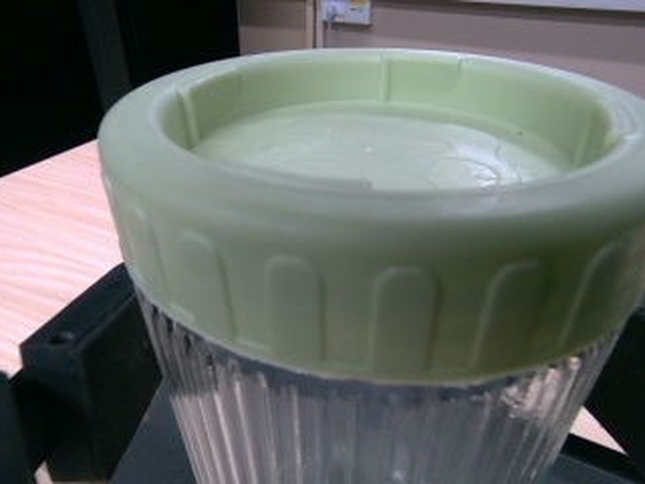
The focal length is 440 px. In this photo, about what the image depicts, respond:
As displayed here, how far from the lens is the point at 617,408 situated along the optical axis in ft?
0.255

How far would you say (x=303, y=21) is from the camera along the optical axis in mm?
1503

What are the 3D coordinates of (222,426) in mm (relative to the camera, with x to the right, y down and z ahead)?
(-14, 26, 61)

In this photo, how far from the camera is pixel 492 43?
51.79 inches

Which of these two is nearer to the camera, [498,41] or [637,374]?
[637,374]

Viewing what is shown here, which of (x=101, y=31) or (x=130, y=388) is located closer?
(x=130, y=388)

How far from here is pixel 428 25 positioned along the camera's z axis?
1.363 m

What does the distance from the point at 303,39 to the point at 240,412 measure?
65.13 inches

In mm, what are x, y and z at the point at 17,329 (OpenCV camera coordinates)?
(-176, 50, 249)

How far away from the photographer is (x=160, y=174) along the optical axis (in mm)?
47

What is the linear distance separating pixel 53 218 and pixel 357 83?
0.338 metres

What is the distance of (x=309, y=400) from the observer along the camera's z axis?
5.2cm

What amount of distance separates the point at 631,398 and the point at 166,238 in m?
0.079

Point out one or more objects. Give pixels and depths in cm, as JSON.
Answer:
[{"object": "pale green lid", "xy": [392, 200], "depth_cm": 4.1}]

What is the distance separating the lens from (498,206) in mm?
41

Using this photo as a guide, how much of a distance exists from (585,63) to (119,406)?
1.509 metres

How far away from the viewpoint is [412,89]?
0.323 ft

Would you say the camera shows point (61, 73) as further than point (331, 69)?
Yes
